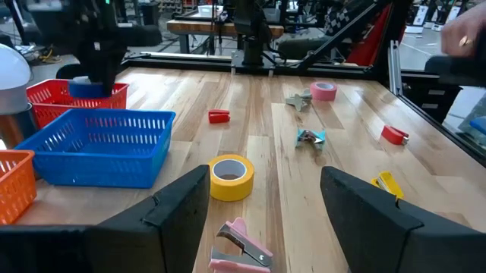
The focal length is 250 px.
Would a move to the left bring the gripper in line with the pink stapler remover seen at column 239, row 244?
Yep.
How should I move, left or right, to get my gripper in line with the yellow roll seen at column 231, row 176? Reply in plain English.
Confirmed: left.
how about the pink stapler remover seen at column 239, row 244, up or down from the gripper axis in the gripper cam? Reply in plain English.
Head down to aim at the pink stapler remover seen at column 239, row 244.
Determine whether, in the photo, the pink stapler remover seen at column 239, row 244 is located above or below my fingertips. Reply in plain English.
In the photo, the pink stapler remover seen at column 239, row 244 is below the fingertips.
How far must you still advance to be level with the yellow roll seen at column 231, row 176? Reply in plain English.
Around 7.4 inches forward.
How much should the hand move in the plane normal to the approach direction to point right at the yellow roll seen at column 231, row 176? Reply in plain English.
The in-plane displacement from the gripper axis to the yellow roll seen at column 231, row 176 amounts to 1.1 inches left and 3.9 inches down.
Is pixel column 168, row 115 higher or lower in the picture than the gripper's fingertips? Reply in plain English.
Pixel column 168, row 115 is higher in the picture.
